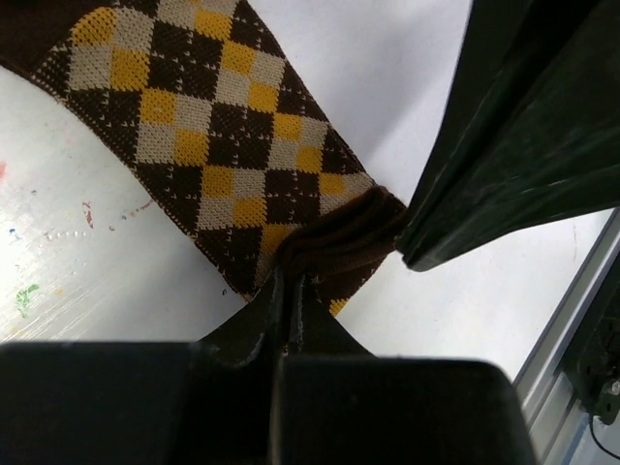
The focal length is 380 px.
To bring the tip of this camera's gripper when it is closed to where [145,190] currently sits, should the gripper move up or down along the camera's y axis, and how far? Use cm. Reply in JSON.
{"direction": "up", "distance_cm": 3.4}

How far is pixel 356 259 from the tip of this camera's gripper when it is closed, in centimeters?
2.6

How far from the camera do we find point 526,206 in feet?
0.322

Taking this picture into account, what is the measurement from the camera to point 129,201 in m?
0.133

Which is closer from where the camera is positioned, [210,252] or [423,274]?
[210,252]

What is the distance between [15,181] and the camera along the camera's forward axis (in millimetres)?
117

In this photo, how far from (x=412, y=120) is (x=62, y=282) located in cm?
17.1

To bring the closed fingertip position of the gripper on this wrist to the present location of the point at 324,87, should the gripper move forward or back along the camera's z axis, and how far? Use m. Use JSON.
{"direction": "forward", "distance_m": 0.022}

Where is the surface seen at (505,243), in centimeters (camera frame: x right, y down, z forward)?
(12.2, 0.5, 23.4)

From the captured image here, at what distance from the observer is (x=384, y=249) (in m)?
0.155

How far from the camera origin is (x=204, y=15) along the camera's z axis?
137 mm

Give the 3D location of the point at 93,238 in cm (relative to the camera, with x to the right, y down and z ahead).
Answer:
(-7.3, 0.1, 12.7)

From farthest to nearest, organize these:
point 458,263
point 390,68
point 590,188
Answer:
point 458,263, point 390,68, point 590,188

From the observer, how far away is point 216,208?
0.139 meters

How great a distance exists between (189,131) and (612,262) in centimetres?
32.6

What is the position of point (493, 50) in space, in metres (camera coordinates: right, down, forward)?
(0.035, -0.035, 0.071)

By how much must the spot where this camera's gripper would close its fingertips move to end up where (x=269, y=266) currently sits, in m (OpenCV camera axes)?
(-0.009, -0.005, -0.004)

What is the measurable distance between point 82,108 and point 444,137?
109 mm

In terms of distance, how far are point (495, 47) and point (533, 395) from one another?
0.809 ft

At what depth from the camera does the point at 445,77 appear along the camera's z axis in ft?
0.686

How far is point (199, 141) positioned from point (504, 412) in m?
0.128

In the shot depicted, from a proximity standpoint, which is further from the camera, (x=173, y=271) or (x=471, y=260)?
(x=471, y=260)

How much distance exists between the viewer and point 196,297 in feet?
0.470

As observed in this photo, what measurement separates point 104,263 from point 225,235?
0.042 m

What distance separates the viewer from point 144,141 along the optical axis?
127 mm

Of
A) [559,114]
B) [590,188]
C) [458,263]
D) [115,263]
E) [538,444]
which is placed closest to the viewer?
[559,114]

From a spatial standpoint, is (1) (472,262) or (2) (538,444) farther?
(2) (538,444)
